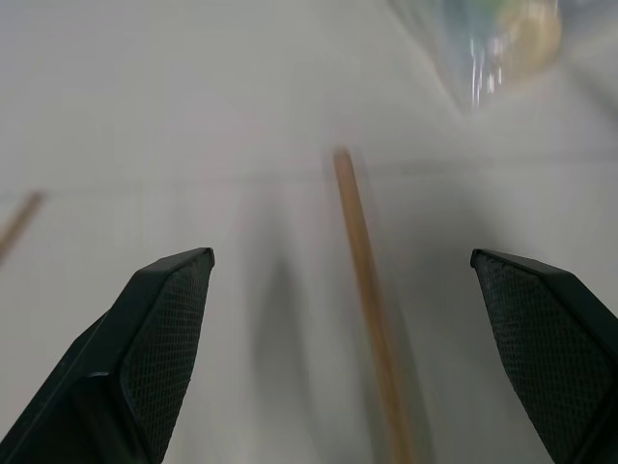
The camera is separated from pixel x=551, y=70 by 19.5 cm.
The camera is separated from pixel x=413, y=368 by 12.2 cm.
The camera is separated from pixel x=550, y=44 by 18.7 cm.
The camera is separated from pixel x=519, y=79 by 19.2 cm.
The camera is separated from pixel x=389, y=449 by 11.2 cm.
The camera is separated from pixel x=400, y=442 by 11.2 cm.
